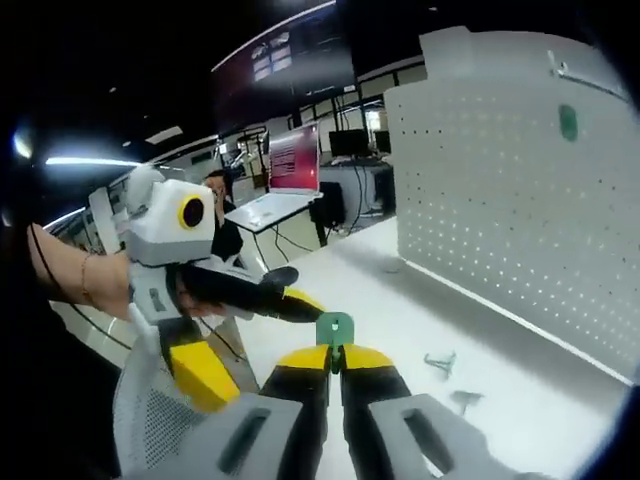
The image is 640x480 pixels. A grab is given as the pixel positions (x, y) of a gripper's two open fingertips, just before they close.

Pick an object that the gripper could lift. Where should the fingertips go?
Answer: [[442, 357], [460, 366]]

